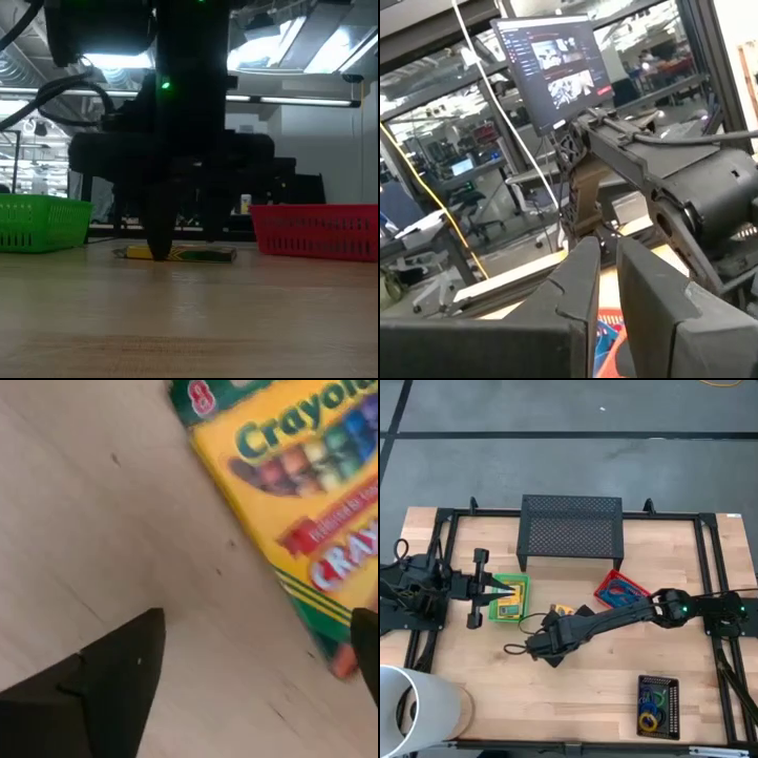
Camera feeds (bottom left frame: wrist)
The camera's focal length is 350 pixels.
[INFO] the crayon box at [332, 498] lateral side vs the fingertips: right
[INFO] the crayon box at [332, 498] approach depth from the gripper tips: 2.2 centimeters
